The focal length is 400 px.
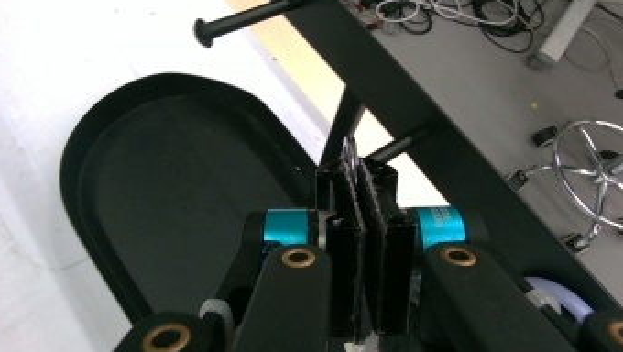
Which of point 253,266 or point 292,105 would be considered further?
point 292,105

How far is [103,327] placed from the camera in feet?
0.827

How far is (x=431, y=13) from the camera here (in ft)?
4.545

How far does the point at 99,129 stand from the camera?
0.294m

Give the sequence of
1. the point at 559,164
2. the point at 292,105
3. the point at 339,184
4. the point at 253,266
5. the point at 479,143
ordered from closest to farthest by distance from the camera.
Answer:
the point at 253,266, the point at 339,184, the point at 292,105, the point at 559,164, the point at 479,143

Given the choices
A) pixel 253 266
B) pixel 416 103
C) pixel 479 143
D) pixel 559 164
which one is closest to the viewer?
pixel 253 266

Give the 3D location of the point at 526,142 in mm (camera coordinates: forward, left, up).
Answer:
(1221, -663, 104)

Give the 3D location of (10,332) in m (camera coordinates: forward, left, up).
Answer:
(0.242, 0.185, -0.097)

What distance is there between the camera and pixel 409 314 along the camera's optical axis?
0.084 meters

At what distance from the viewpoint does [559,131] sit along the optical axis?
3.706 ft

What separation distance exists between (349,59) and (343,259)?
8.0 cm

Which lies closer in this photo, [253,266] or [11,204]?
[253,266]

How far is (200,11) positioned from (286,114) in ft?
0.439

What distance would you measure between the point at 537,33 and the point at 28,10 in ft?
5.145

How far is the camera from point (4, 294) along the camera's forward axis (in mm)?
250

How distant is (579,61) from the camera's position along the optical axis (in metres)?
1.412

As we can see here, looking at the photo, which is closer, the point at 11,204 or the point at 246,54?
the point at 11,204

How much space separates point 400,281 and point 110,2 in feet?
1.265

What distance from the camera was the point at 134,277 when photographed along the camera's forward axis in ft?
0.869

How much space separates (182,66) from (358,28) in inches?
9.93

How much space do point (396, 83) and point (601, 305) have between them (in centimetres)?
8.4

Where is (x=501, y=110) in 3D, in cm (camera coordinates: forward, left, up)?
(126.1, -60.2, 20.6)

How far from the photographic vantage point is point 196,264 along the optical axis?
27.5 cm
